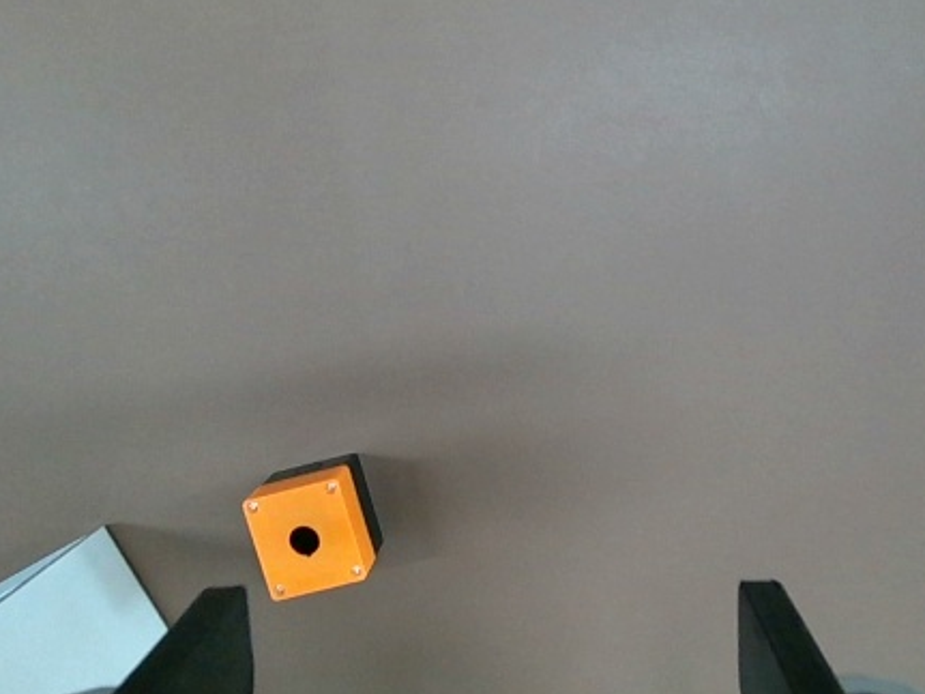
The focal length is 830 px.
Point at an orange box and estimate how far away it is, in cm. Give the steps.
Location: (314, 521)
Edge pixels: (256, 546), (371, 511)
Size in the image = √((371 - 256)² + (546 - 511)²) = 120 px
True size ≈ 8.3 cm
Depth = focal length · true size / size in the image = 830 · 8.3 / 120 = 57.4 cm
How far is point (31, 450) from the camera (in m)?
0.648
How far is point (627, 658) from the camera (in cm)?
66.2
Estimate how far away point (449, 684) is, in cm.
66.7
